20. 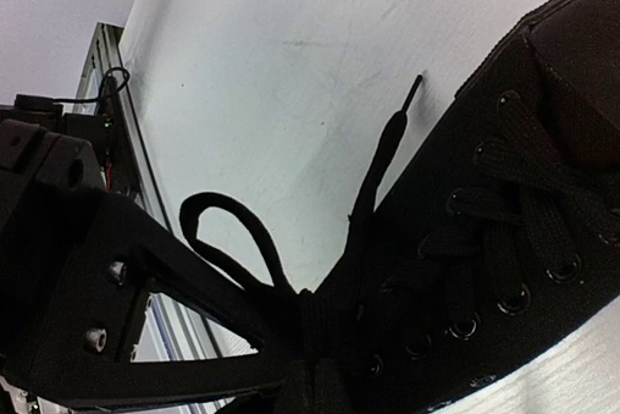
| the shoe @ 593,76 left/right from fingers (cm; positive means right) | 7.2 |
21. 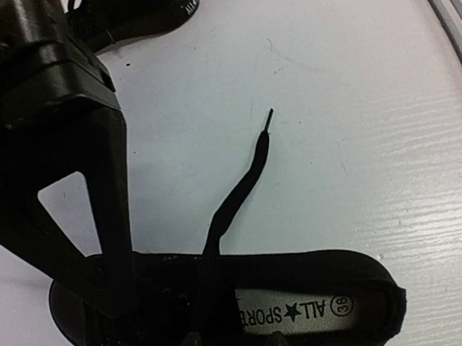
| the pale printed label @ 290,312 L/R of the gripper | right |
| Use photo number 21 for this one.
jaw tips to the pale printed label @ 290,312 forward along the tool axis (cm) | 5.1 |
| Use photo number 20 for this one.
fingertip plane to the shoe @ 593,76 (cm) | 3.3 |
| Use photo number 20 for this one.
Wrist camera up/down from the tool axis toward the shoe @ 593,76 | up |
